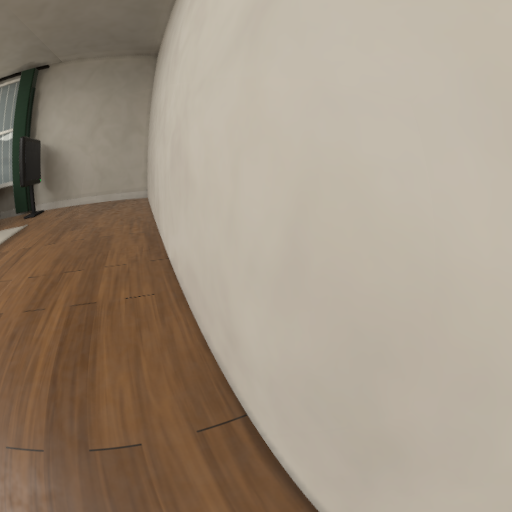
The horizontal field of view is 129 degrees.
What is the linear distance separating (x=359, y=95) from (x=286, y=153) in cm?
10.4

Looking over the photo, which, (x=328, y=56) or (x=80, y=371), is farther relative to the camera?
(x=80, y=371)

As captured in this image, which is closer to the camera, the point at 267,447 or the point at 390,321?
the point at 390,321

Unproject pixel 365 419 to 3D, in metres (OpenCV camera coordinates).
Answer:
(0.103, 0.153, 0.158)

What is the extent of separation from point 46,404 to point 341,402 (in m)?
0.68

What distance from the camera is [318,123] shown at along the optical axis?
175 mm

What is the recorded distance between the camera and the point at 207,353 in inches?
24.53

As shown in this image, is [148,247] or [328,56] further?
[148,247]

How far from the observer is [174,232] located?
0.95 metres

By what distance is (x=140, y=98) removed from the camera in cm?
287.0

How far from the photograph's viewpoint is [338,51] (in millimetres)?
131

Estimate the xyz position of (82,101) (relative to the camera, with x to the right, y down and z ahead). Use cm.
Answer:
(-288.2, -256.6, 237.0)

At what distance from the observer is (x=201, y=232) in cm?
54.5

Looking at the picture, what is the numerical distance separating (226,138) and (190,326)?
606 millimetres

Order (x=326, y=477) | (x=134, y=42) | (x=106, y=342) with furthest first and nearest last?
(x=134, y=42) > (x=106, y=342) > (x=326, y=477)

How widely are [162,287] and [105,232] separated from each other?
115.9 cm

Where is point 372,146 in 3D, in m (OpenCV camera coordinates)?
(0.083, -0.078, 0.135)

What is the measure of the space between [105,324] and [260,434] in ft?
2.06

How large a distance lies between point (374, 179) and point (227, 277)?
0.33 metres

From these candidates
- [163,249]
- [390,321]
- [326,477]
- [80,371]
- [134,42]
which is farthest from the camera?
[134,42]

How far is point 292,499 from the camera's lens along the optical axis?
0.24 m

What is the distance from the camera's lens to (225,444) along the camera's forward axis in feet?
1.19

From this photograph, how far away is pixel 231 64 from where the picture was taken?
0.30m
